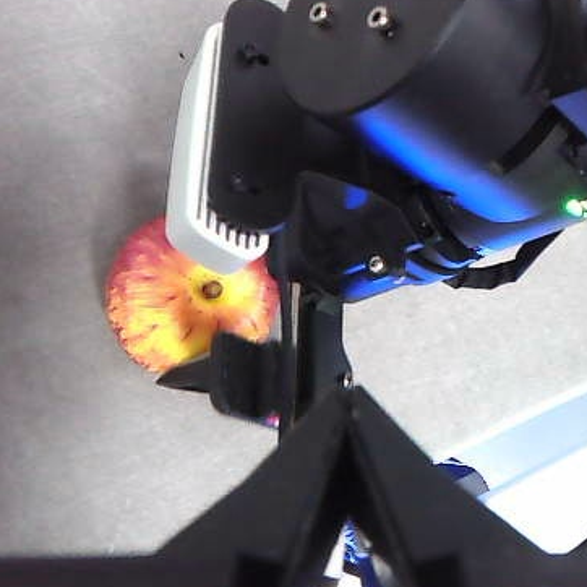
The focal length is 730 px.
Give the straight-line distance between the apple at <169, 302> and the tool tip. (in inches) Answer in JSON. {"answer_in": 7.7}
